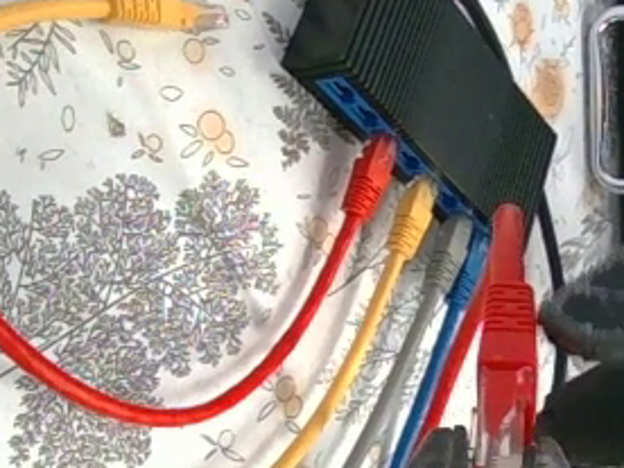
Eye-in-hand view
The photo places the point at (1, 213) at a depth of 0.286m.
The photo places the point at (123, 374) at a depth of 0.311m.
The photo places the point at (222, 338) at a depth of 0.338m.
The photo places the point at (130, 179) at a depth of 0.316m.
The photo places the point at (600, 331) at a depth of 0.142m.
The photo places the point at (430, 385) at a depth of 0.401m.
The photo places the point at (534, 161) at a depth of 0.439m.
